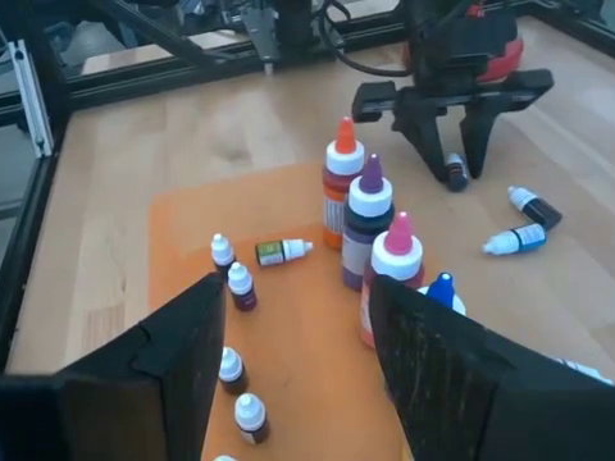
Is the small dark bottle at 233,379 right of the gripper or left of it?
left

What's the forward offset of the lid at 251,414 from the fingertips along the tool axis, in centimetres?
9.0 cm

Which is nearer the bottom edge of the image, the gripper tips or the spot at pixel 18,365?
the spot at pixel 18,365

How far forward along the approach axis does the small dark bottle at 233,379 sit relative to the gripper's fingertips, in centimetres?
12.3 cm

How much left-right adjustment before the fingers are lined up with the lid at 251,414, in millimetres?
left: 16 mm

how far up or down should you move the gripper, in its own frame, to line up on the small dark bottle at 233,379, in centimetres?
down: 13.0 cm

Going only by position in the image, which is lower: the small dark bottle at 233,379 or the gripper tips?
the small dark bottle at 233,379

